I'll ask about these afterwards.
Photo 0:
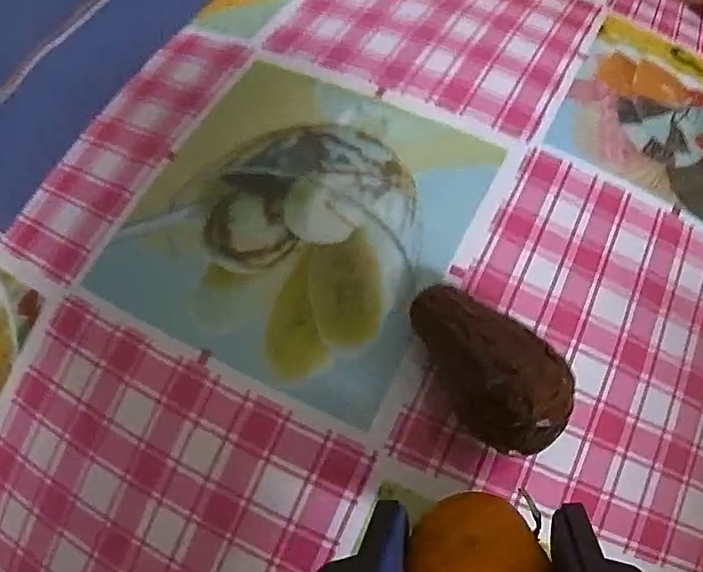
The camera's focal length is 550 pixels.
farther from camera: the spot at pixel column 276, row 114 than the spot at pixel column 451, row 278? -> Yes.
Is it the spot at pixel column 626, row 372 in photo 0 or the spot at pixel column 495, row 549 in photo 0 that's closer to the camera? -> The spot at pixel column 495, row 549 in photo 0.
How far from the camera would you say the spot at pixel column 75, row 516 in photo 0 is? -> 14.4cm.
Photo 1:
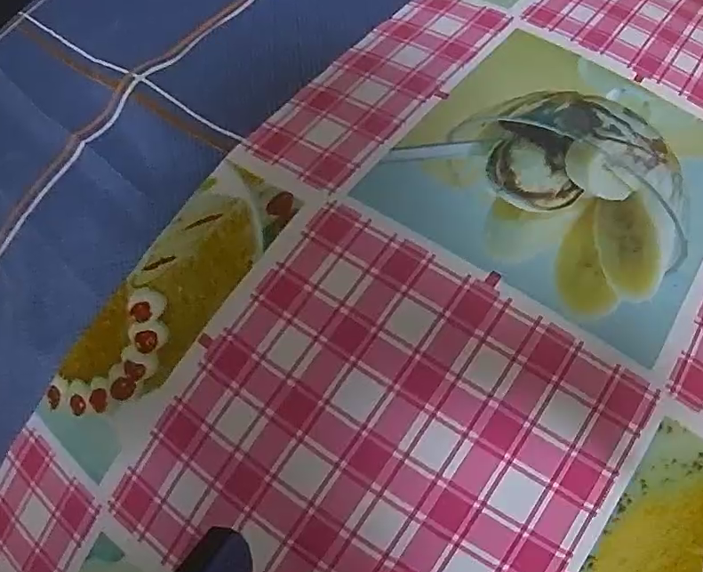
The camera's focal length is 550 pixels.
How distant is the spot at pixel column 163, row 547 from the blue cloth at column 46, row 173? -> 17.1cm.
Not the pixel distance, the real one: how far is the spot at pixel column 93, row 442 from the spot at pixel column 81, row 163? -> 12.3cm.
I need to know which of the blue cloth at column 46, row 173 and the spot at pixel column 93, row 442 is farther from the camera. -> The blue cloth at column 46, row 173.
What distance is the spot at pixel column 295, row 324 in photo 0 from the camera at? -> 16.7cm.
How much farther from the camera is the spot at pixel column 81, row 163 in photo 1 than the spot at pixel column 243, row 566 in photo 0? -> 8.0cm.
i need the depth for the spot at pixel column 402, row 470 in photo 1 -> 14.1cm.
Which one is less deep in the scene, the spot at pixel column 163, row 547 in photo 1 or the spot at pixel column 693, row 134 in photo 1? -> The spot at pixel column 163, row 547 in photo 1.
